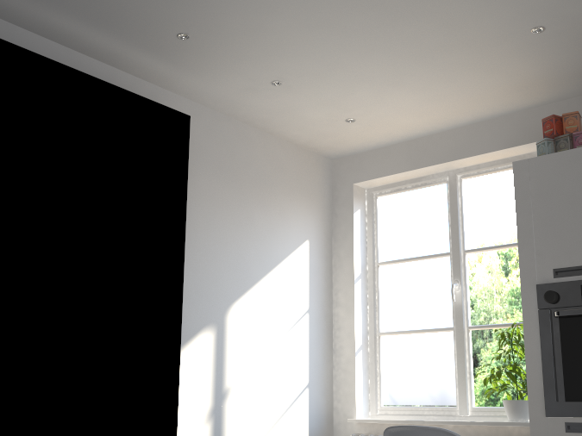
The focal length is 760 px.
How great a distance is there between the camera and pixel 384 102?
14.4 feet

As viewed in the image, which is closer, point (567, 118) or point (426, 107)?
point (567, 118)

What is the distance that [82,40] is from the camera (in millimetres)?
3649

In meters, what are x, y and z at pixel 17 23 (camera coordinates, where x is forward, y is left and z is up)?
(3.49, 1.27, 0.91)

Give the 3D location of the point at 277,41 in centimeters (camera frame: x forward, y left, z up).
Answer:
(368, 7, 85)

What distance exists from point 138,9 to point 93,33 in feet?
1.08

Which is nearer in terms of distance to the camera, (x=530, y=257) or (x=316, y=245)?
(x=530, y=257)

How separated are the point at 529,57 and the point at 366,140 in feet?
4.39

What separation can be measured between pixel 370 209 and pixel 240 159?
3.59 ft

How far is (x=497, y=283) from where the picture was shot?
12022 millimetres

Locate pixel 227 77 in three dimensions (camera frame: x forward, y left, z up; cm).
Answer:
(405, 34, 75)

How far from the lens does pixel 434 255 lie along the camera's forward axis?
4.87 metres

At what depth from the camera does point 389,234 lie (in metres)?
5.14

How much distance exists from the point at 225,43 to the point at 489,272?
919 cm

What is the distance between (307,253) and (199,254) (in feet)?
3.19

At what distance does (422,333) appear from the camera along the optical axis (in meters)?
4.83

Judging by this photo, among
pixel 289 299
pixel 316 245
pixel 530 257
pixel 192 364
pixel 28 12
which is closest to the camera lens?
pixel 28 12

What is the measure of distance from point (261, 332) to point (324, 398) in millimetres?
708

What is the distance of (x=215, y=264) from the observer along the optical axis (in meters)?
4.28

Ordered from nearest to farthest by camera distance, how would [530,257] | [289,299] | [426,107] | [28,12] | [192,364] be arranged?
1. [28,12]
2. [530,257]
3. [192,364]
4. [426,107]
5. [289,299]

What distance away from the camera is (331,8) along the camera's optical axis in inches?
134

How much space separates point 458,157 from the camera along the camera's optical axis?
4.71 m

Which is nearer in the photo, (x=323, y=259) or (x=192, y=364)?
(x=192, y=364)
